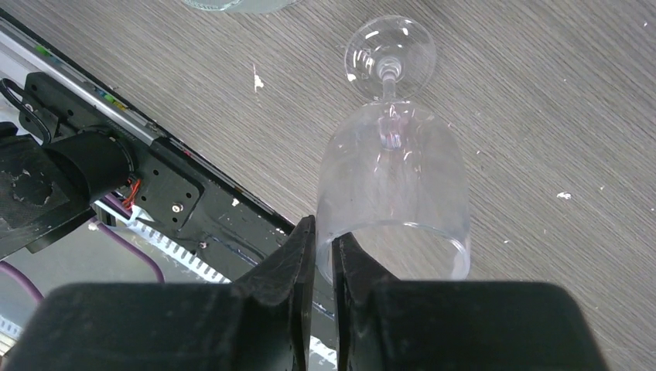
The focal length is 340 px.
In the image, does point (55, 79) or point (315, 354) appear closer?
point (55, 79)

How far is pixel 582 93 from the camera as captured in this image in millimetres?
247

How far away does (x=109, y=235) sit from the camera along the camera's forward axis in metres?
0.399

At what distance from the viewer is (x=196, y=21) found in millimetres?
278

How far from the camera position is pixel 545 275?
1.046 feet

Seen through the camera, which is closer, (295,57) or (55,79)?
(295,57)

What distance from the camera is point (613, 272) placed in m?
0.305

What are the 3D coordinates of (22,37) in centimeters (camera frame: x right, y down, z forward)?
(-29.2, -14.2, 31.6)

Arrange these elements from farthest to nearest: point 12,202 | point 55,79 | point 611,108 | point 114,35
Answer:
1. point 55,79
2. point 114,35
3. point 611,108
4. point 12,202

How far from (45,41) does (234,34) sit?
0.635ft

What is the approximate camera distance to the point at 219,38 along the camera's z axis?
280mm

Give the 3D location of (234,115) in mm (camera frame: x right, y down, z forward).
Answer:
(-89, -66, 309)

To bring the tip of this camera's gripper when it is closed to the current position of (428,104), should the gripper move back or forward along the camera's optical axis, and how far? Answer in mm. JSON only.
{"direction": "forward", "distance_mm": 122}

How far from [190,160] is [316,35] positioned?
181mm

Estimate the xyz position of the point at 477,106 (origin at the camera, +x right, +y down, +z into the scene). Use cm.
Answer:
(11.8, -6.4, 26.5)

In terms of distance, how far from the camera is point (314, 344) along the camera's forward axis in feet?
1.380

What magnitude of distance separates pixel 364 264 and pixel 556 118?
247mm

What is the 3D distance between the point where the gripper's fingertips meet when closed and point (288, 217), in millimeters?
202

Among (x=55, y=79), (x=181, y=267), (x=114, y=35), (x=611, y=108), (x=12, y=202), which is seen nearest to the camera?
(x=12, y=202)

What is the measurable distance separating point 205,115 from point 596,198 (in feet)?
1.157

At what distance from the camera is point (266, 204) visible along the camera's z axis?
346mm

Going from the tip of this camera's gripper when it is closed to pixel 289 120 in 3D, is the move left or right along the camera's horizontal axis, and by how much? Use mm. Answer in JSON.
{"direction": "left", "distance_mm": 33}

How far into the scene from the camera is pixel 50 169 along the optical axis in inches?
9.72

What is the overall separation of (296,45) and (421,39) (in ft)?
0.324

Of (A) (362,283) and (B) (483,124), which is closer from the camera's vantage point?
(A) (362,283)

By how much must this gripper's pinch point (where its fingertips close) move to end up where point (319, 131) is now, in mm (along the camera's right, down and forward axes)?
(-7, -66, 150)

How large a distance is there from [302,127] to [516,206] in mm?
203
